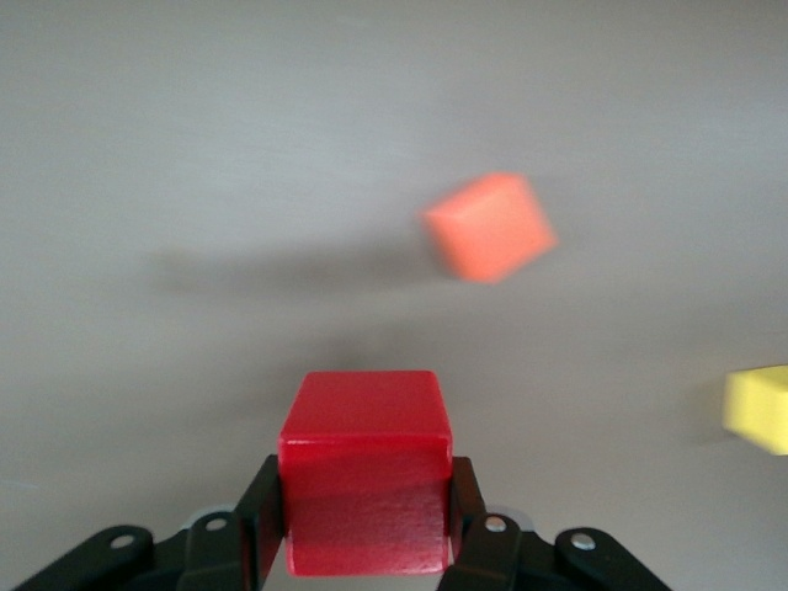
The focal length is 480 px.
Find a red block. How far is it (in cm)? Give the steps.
Position in the image: (365, 437)
Edges: (281, 474), (450, 472)
Size in pixels = sqrt((450 - 281)^2 + (474 - 472)^2) = 169 px
Physical size ≈ 5.1 cm
Depth = focal length * physical size / size in pixels = 480 * 5.1 / 169 = 14.5 cm
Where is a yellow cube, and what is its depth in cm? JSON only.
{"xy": [756, 393], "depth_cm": 38.4}
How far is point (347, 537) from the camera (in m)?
0.148
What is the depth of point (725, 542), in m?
0.425
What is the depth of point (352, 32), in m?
0.297
